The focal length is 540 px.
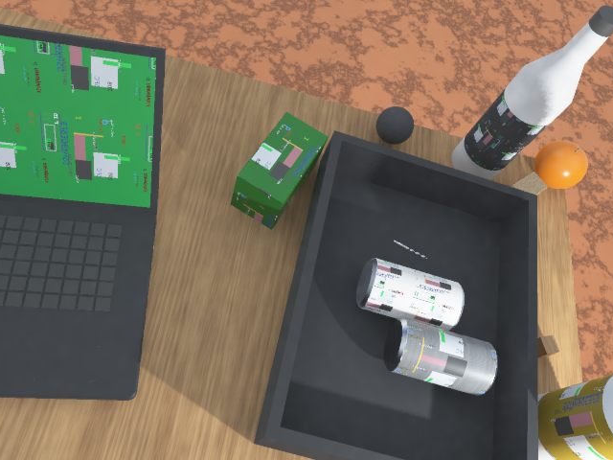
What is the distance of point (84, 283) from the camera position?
62.9cm

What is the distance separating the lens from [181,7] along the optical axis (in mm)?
1842

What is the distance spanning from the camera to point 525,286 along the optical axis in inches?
27.78

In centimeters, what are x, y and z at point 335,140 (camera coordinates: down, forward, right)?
(-12.0, 72.9, 3.9)

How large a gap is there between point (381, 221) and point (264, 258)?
180 millimetres

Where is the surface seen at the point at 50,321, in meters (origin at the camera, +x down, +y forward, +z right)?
(0.102, 0.602, -0.287)

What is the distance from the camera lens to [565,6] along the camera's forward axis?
2.358 meters

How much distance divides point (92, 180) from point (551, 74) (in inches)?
22.47

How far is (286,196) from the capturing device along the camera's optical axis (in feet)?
2.201

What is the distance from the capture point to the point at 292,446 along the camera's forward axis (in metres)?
0.559

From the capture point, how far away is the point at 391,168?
76.2cm

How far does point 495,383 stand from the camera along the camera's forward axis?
706mm

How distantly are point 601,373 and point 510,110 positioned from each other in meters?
1.201

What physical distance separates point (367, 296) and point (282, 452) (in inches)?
8.04

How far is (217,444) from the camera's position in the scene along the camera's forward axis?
600mm

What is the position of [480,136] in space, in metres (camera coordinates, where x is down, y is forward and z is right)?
(-0.134, 0.786, 0.249)
